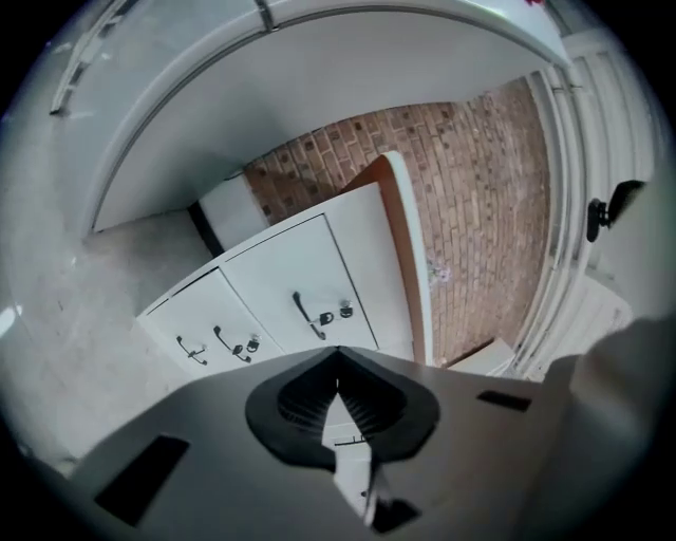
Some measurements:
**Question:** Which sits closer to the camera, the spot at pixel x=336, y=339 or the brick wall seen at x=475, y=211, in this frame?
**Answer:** the spot at pixel x=336, y=339

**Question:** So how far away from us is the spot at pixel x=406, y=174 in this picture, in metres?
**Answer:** ~0.137 metres

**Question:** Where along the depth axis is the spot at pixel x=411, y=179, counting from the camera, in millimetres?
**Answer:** ~656 millimetres

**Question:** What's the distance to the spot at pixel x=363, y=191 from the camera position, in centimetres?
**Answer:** ~19.0 centimetres

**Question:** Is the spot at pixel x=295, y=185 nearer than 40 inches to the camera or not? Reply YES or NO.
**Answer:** YES

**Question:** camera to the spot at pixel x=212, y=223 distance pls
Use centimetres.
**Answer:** ~65.9 centimetres

